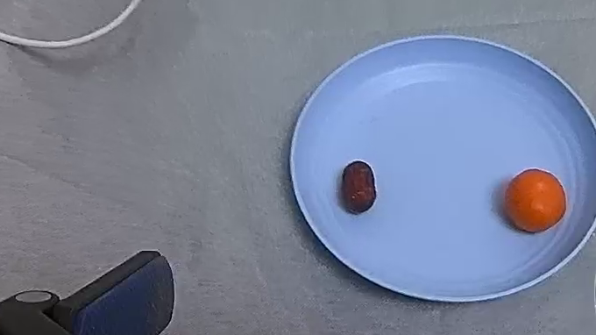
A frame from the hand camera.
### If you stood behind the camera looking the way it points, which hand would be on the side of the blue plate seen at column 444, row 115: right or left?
right

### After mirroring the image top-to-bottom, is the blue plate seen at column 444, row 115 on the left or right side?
right

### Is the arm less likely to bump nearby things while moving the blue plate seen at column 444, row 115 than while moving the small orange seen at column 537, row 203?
no

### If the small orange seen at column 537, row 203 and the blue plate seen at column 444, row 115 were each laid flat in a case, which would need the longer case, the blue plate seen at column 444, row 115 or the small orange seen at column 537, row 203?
the blue plate

